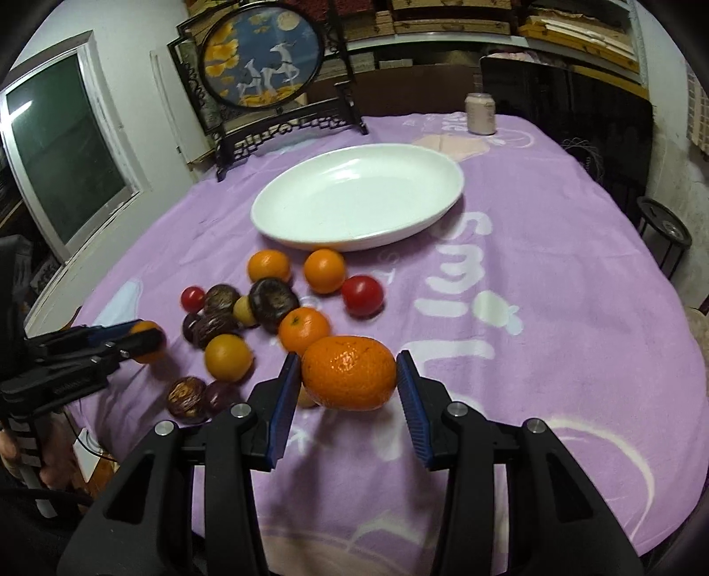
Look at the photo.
[request] Is the distance from the camera to the dimpled mandarin at 349,372 greater than the distance to the black stand at 266,67? Format: JSON
[reply] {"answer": false}
[request] What's the range from the camera to the surface at 293,83 in centimeters? Format: JSON
[reply] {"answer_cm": 50.9}
[request] Please tell me the depth of the small jar at 480,113 as seen from the camera. Answer in centimeters. Format: JSON
[reply] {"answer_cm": 42.5}
[request] From the camera, how far is the surface at 362,463 in centimeters? Format: JSON
[reply] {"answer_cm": 12.8}
[request] How far does the surface at 429,394 lie from the point of view of this shot in centimeters? Format: JSON
[reply] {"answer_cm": 8.4}
[request] What distance separates the dimpled mandarin at 349,372 from the black stand at 266,67 in centimeters? Format: JSON
[reply] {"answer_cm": 69.1}
[request] which is nearer, the surface at 212,251 or the surface at 565,327
Format: JSON
[reply] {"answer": "surface at 565,327"}
[request] What's the camera's distance to the surface at 253,192 in centimeters? Format: JSON
[reply] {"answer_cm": 43.3}
